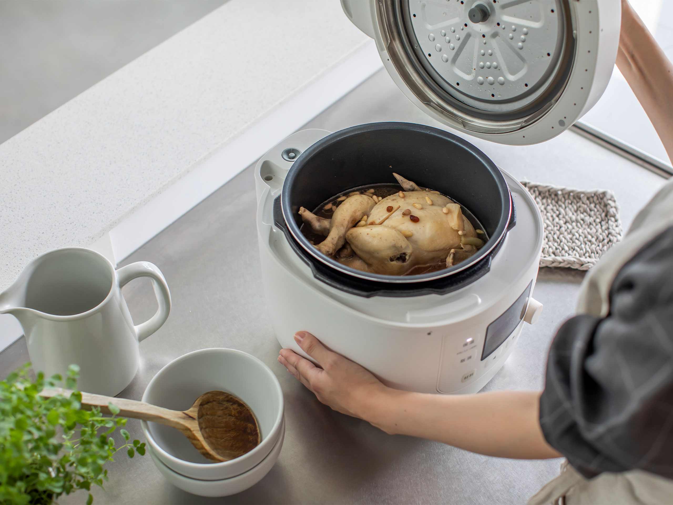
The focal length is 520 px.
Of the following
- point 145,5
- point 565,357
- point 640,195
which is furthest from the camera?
point 145,5

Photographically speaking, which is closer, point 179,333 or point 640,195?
point 179,333

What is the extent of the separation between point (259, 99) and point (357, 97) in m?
0.32

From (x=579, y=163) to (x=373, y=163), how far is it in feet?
2.14

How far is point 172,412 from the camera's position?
69 centimetres

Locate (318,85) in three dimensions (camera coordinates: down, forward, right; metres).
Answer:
(-0.42, 1.33, -0.05)

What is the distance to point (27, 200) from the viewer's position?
1.01 m

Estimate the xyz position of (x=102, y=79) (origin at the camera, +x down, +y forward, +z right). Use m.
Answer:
(-0.54, 1.64, -0.74)

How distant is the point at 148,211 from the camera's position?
1102mm

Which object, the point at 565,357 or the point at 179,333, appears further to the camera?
the point at 179,333

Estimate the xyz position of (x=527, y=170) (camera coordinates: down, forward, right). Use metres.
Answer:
(-0.20, 1.27, 0.46)

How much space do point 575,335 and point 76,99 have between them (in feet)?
3.97

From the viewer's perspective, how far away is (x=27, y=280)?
743 millimetres

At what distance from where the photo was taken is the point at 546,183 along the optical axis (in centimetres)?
119

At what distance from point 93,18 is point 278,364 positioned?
65.8 inches

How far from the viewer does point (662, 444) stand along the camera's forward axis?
16.0 inches

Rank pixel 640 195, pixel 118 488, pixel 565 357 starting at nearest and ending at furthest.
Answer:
1. pixel 565 357
2. pixel 118 488
3. pixel 640 195

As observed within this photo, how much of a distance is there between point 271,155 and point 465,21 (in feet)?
1.15

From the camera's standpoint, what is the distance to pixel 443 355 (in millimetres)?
676

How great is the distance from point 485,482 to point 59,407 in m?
0.60

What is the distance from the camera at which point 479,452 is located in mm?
595

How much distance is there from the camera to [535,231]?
29.1 inches

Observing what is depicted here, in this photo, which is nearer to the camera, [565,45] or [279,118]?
[565,45]
